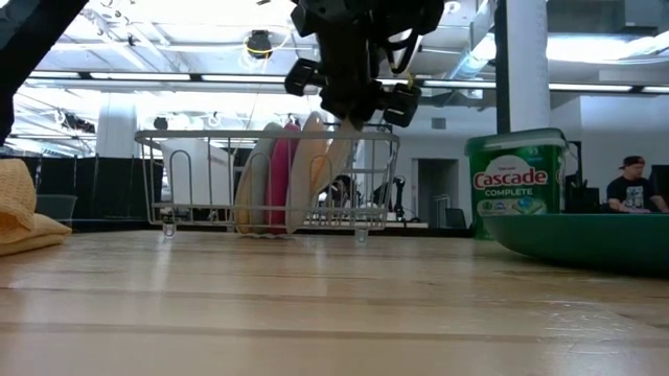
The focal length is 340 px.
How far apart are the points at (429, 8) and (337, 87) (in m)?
0.131
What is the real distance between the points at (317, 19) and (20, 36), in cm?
32.3
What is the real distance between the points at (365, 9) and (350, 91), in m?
0.098
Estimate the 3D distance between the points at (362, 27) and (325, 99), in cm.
13.2
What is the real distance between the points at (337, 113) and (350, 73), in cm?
9.4
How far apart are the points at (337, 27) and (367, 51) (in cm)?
6.0
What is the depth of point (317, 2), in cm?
34.1
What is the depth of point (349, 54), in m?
0.370
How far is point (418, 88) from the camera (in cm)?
42.0
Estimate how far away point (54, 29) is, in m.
0.392
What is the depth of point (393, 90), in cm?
42.5
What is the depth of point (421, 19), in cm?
36.6
